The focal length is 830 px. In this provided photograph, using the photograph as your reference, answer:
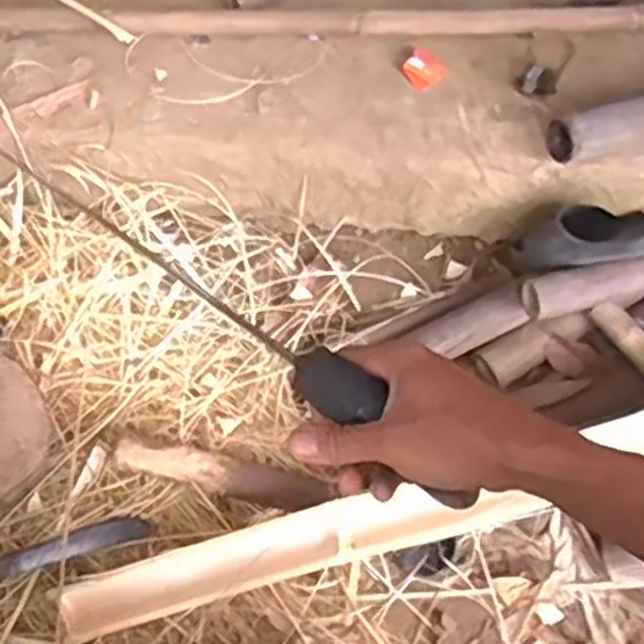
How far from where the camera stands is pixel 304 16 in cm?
150.0

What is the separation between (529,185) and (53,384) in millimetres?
876

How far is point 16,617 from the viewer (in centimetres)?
126.9

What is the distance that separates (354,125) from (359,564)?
0.728m

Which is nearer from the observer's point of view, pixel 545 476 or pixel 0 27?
pixel 545 476

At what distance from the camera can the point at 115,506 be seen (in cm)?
136.3

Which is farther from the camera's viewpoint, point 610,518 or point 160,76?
point 160,76

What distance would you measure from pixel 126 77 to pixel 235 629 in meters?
0.959

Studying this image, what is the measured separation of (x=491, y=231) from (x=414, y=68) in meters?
0.315

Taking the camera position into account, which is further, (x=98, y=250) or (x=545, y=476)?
(x=98, y=250)

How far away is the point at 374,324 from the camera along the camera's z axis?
154.9cm

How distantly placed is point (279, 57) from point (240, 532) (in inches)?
32.75

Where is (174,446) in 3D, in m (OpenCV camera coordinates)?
(-0.248, 0.209, 1.359)

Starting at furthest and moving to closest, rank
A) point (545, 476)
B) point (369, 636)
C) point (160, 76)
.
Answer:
1. point (160, 76)
2. point (369, 636)
3. point (545, 476)

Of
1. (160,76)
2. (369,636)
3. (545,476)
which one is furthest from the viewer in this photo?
(160,76)

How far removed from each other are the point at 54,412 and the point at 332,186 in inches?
24.75

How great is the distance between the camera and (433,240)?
155.8 centimetres

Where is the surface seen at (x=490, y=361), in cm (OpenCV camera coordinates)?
(27.7, 6.9, 146.1)

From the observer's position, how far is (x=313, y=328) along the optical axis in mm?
1514

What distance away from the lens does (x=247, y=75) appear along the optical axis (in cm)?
151.4

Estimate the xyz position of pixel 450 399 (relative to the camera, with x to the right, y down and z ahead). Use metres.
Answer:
(0.068, 0.042, 0.464)

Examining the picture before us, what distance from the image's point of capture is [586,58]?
4.955 ft

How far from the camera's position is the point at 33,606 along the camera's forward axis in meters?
1.277
